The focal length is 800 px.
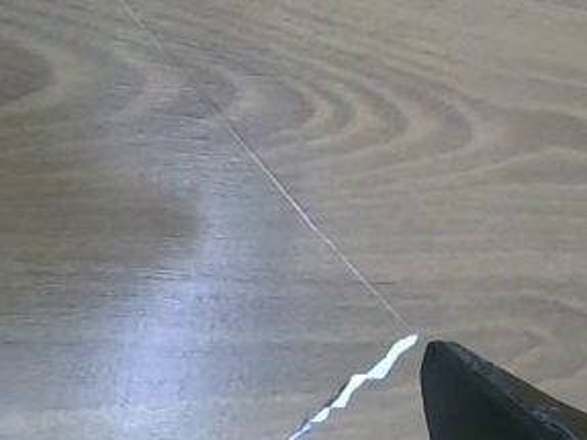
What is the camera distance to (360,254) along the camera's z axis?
0.220 meters

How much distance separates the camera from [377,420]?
0.769ft

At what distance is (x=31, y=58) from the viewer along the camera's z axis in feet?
0.556

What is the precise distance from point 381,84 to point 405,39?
13 mm

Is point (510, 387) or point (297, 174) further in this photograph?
point (297, 174)

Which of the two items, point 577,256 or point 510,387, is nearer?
point 510,387

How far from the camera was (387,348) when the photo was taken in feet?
0.757

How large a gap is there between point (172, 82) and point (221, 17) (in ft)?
0.063

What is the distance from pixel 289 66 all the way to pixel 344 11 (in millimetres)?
20

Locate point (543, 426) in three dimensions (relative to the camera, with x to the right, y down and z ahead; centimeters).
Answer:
(3.1, 2.6, 10.2)

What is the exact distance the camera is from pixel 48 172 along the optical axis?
176 mm

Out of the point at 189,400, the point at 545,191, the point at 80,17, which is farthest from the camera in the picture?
the point at 545,191

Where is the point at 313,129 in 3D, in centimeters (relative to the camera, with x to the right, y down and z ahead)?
(0.5, -2.3, 20.6)

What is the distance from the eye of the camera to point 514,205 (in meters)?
0.242

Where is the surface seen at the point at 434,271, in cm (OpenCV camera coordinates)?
(4.0, 1.4, 23.3)

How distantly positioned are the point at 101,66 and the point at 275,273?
69 mm

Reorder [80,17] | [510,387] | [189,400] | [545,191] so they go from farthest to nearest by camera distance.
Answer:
[545,191], [189,400], [80,17], [510,387]

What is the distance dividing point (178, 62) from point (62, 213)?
4.4 cm

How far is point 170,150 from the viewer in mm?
189

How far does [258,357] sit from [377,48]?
86 mm

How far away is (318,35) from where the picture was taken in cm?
20.1

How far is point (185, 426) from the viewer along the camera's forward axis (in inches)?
8.06

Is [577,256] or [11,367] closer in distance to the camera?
[11,367]
